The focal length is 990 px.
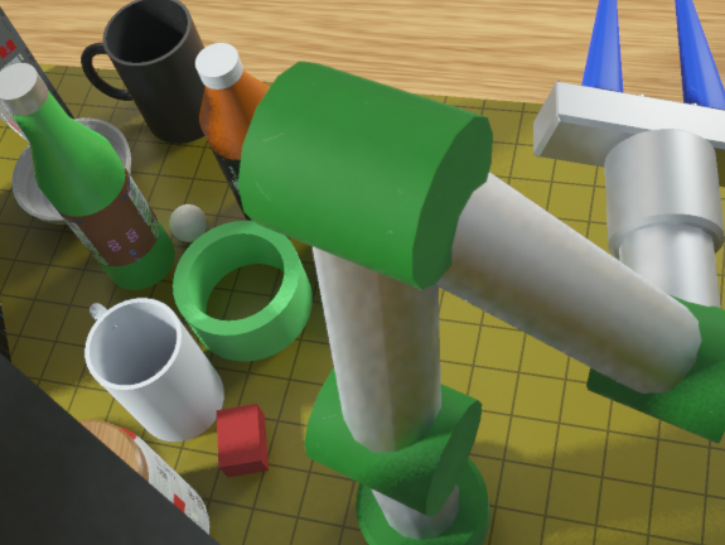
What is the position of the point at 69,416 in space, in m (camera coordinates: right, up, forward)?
(-0.117, -0.058, 0.392)

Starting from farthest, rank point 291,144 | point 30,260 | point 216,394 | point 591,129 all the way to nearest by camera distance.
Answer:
point 30,260 > point 216,394 > point 591,129 > point 291,144

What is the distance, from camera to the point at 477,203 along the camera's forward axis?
15.16 inches

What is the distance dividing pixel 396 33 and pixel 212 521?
3.920 ft

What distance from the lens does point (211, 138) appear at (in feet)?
2.340

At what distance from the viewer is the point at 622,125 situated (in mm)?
583

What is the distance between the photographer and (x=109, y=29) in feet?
2.699

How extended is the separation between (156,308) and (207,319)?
0.180ft

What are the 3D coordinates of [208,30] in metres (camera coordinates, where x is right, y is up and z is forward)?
(-0.282, 0.442, 1.806)

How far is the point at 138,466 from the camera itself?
59.3 cm

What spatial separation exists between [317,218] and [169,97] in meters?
0.511

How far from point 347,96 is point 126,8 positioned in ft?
1.755

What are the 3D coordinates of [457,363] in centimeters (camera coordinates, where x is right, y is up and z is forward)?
(7.1, -6.9, 73.9)

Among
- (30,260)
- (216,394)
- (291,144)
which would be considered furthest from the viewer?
(30,260)

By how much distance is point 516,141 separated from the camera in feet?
2.717

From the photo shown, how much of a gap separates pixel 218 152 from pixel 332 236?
0.382 metres

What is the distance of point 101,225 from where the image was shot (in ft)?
2.398

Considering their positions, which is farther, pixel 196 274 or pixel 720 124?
pixel 196 274

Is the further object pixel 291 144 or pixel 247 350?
pixel 247 350

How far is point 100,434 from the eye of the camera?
0.607m

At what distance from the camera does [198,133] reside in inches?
34.58

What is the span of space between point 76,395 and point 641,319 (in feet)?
1.574
